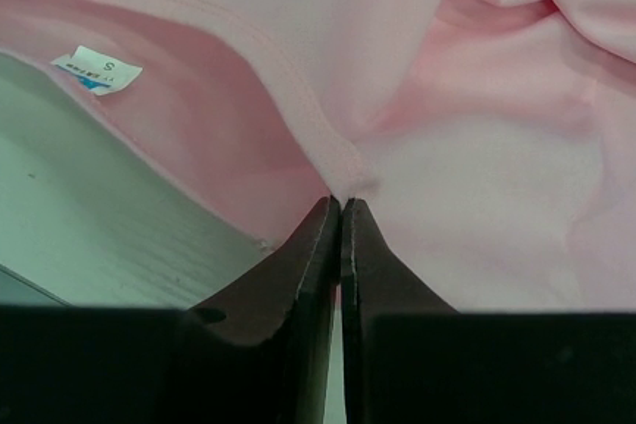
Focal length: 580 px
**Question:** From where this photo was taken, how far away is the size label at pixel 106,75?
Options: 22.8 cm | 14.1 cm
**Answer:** 22.8 cm

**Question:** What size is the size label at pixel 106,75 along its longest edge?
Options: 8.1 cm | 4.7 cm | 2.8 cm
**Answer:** 2.8 cm

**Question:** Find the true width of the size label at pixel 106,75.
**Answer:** 1.5 cm

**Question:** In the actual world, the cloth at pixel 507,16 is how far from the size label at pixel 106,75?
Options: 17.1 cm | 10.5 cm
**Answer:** 17.1 cm

